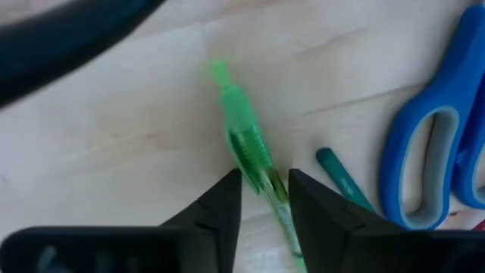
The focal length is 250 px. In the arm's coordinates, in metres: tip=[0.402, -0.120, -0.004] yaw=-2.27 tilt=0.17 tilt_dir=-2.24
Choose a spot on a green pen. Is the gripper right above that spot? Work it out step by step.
Green pen: pixel (246, 144)
Going straight down, the gripper lands at: (266, 182)
Error right in the picture ≈ -0.010 m
Error up in the picture ≈ 0.020 m
Picture right, in the arm's axes = (cos(yaw), sin(yaw)) = (cos(-2.27), sin(-2.27)) = (-0.644, -0.765)
Picture up, in the arm's axes = (-sin(yaw), cos(yaw)) = (0.765, -0.644)
Move = error right · picture right + error up · picture up = -0.010 · (-0.644, -0.765) + 0.020 · (0.765, -0.644) = (0.022, -0.005) m
Goal = tip + move = (0.402, -0.120) + (0.022, -0.005) = (0.424, -0.125) m
Length of the move = √(0.022² + (-0.005)²) = 0.023 m
Lined up (within 0.02 m)? 0.023 ≥ 0.02, so no
